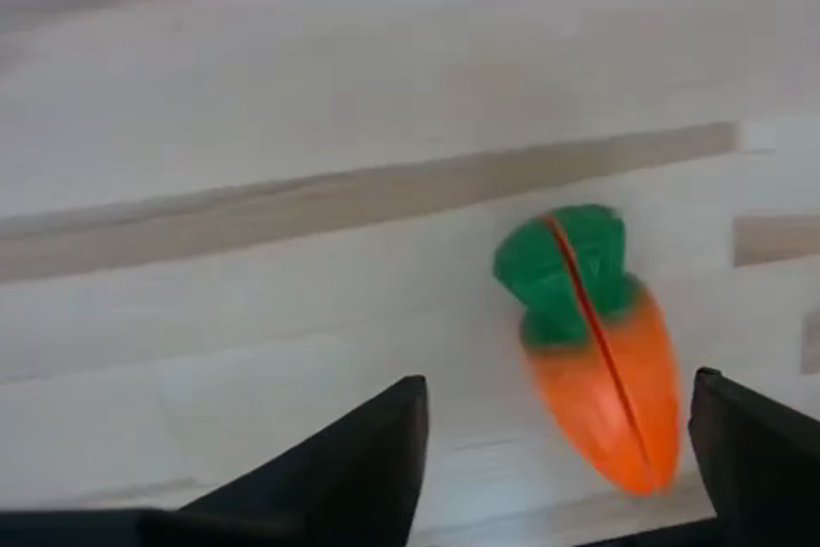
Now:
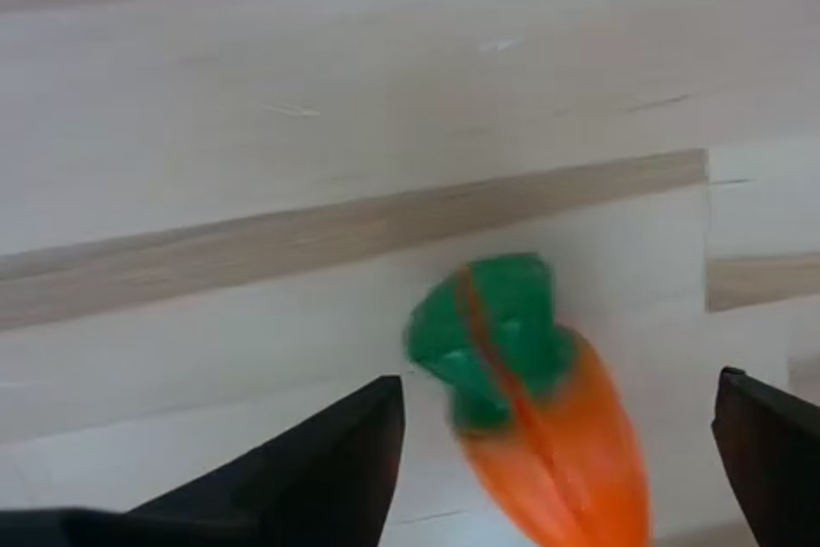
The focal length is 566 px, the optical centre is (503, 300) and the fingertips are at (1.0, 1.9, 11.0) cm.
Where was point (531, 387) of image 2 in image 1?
[601, 314]
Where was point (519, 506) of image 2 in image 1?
[577, 418]
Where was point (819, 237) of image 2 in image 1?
out of view
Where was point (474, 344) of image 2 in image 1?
[564, 271]
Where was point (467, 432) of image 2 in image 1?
[542, 350]
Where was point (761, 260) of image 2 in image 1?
[781, 222]
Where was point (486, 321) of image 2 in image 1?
[573, 254]
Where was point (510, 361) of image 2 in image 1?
[589, 290]
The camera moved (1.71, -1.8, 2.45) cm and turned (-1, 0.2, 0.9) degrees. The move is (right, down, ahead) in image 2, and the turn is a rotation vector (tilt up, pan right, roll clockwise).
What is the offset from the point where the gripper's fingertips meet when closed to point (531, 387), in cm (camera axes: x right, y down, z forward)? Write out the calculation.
In image 1: (601, 314)
Lens distortion: small
With the camera's turn undone = (601, 314) rotated by (1, -0.2, -0.9) degrees = (599, 303)
Disparity in y = 303 − 387 = -84 px
Pixels from centre = 303 − 300 = 3 px
Depth = (focal length × move down − pixels from centre × move ahead) / disparity = (566 × (-1.8) − 3 × 2.45) / (-84) = (-1018.8 − 7.35) / (-84) = -1026.15 / (-84) = 12.2 cm
Right of the camera = (x − centre x) × depth / focal length = (531 − 503) × 12.2 / 566 = 0.6 cm
Down from the camera = (y − centre y) × depth / focal length = (387 − 300) × 12.2 / 566 = 1.9 cm
Offset = (right, down, depth) − fingertips = (0.6, 1.9, 12.2) − (1.0, 1.9, 11.0) = (-0.4, 0.0, 1.2) cm
Would closing now pinch that exact spot? maybe
